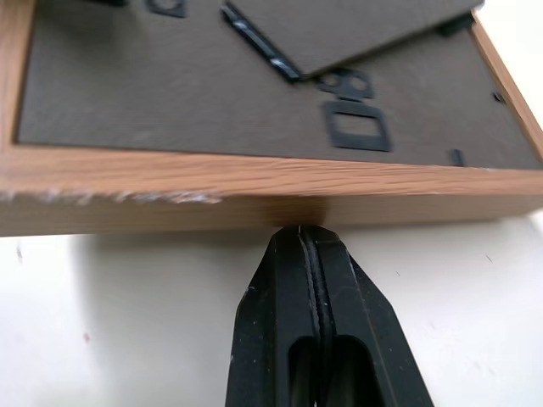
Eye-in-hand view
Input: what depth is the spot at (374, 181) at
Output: Roughly 85 millimetres
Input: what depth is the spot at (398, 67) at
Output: Roughly 121 millimetres
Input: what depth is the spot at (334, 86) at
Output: Roughly 101 millimetres
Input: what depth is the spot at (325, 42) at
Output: Roughly 101 millimetres
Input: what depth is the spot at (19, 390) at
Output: Roughly 83 millimetres
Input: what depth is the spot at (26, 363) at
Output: Roughly 86 millimetres
